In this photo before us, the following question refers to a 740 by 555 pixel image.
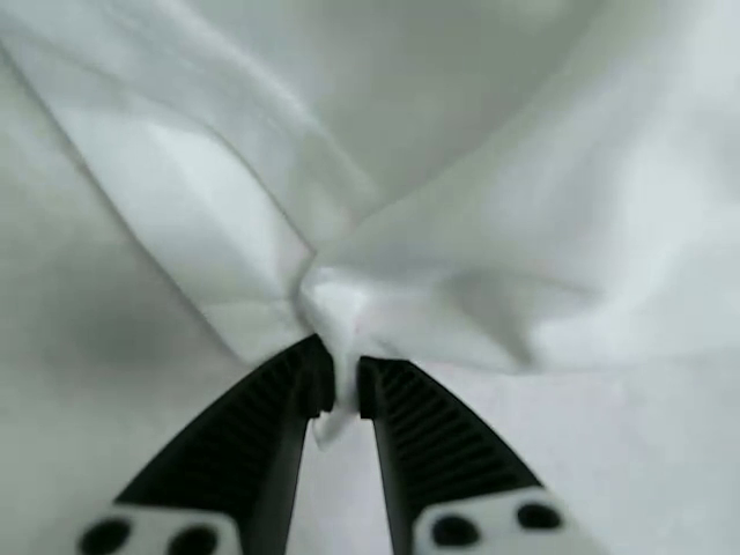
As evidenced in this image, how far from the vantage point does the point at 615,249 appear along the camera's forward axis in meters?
0.151

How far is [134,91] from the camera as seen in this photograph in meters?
0.128

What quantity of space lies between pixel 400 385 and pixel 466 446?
28mm

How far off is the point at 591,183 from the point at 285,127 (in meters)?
0.083

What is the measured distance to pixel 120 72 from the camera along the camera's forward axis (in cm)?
12.6

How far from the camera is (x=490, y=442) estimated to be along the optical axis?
0.391 ft

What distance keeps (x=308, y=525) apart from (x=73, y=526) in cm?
8.3

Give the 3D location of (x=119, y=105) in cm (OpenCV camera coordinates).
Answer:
(-6.1, -4.2, 12.9)

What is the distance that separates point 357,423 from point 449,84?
101 mm

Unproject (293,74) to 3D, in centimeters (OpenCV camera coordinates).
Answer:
(-1.9, -4.9, 12.7)

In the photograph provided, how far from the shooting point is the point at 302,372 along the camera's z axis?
145 mm

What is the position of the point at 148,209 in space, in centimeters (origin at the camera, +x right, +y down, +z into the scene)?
(-5.8, -1.8, 13.9)

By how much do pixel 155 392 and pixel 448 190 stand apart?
0.093 meters

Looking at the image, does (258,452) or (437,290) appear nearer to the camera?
(258,452)

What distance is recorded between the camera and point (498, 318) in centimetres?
16.0

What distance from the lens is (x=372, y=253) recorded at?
14.8 centimetres

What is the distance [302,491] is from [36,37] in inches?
5.33

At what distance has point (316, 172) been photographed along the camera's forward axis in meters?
0.141

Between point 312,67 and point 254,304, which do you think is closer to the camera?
point 312,67

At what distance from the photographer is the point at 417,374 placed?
145 mm

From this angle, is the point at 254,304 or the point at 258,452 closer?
the point at 258,452
